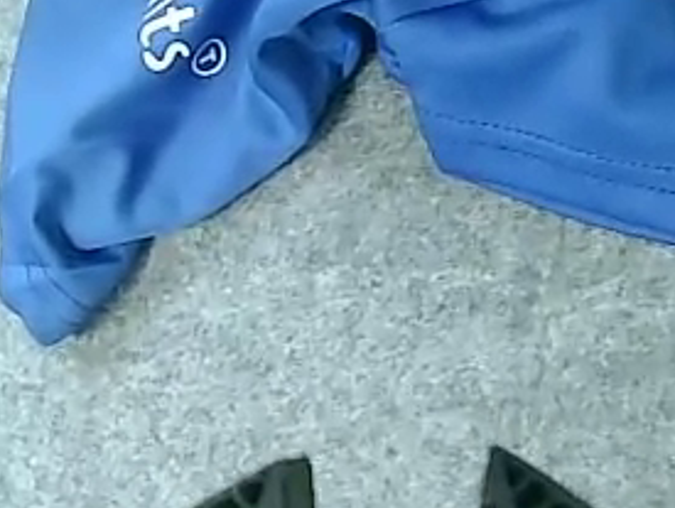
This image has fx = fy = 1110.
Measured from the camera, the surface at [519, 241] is 297 millimetres away.
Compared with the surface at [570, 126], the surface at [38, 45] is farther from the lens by 80 millimetres.
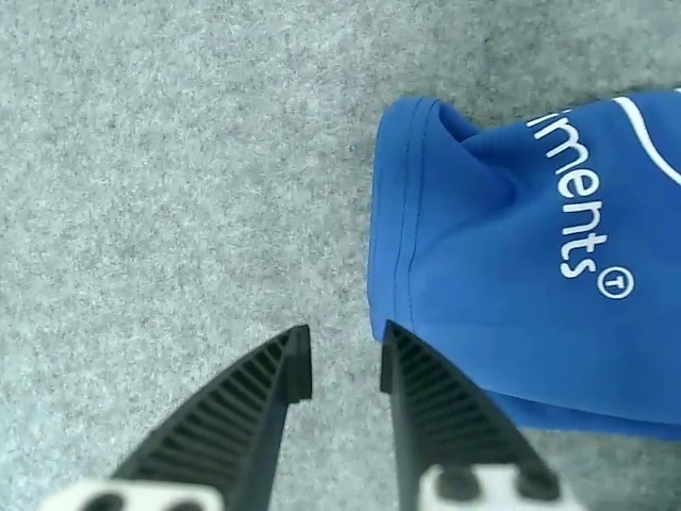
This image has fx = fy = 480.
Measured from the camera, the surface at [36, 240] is 263 millimetres away.
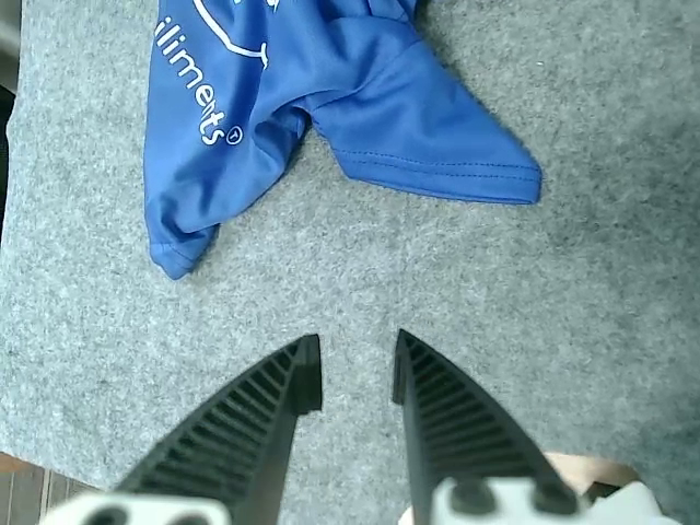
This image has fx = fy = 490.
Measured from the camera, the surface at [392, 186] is 275 millimetres away.
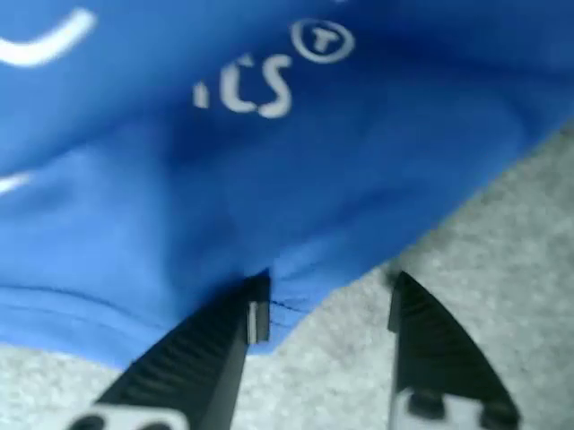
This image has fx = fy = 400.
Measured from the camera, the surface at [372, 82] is 98 millimetres away.
